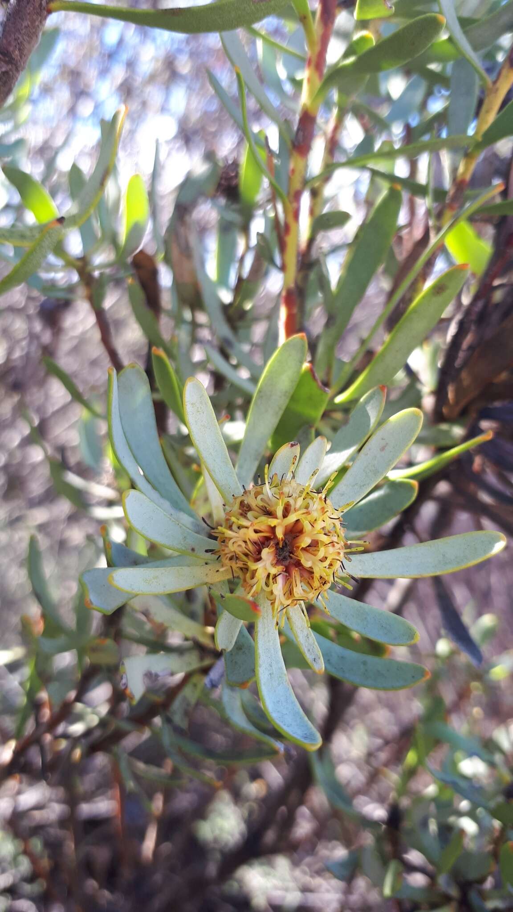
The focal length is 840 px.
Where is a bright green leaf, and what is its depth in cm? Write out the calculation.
Location: (269, 402)
Edges: (240, 481), (300, 335)
Apparent size = sqrt((300 - 240)**2 + (481 - 335)**2) = 158 px
Real size ~ 4.0 cm
Distance from the camera = focal length * real size / apparent size = 840 * 4.0 / 158 = 21.3 cm
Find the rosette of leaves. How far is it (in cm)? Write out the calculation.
Location: (277, 536)
Edges: (112, 394), (423, 668)
Apparent size = sqrt((423 - 112)**2 + (668 - 394)**2) = 414 px
Real size ~ 10.2 cm
Distance from the camera = focal length * real size / apparent size = 840 * 10.2 / 414 = 20.7 cm
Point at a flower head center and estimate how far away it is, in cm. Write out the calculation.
Location: (283, 541)
Edges: (235, 497), (328, 586)
Apparent size = sqrt((328 - 235)**2 + (586 - 497)**2) = 129 px
Real size ~ 3.2 cm
Distance from the camera = focal length * real size / apparent size = 840 * 3.2 / 129 = 20.8 cm
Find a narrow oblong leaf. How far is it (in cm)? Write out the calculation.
Location: (364, 259)
Edges: (333, 339), (395, 186)
Apparent size = sqrt((395 - 333)**2 + (339 - 186)**2) = 165 px
Real size ~ 5.1 cm
Distance from the camera = focal length * real size / apparent size = 840 * 5.1 / 165 = 26.0 cm
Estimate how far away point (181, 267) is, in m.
0.285
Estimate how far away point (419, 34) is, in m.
0.211
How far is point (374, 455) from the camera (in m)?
0.213
